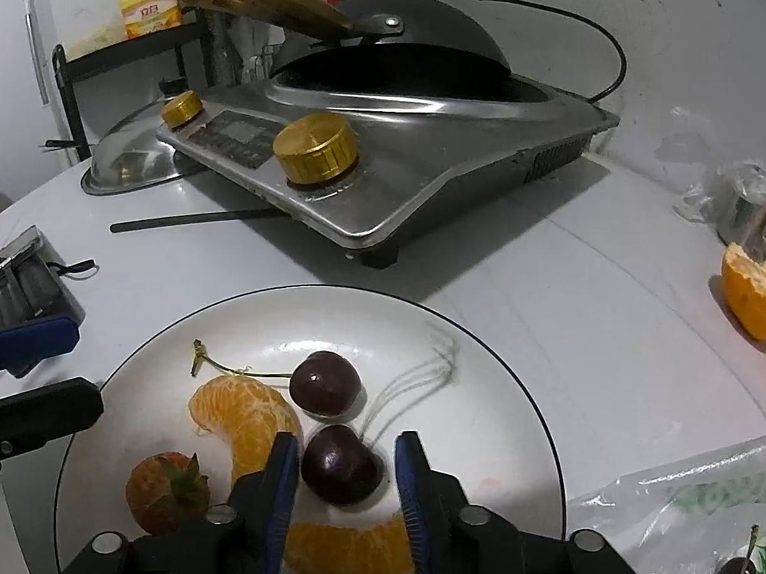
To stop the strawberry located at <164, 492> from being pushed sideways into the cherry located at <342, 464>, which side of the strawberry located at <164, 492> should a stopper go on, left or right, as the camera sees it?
Right.

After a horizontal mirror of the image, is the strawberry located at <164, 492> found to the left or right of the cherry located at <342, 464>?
Right.

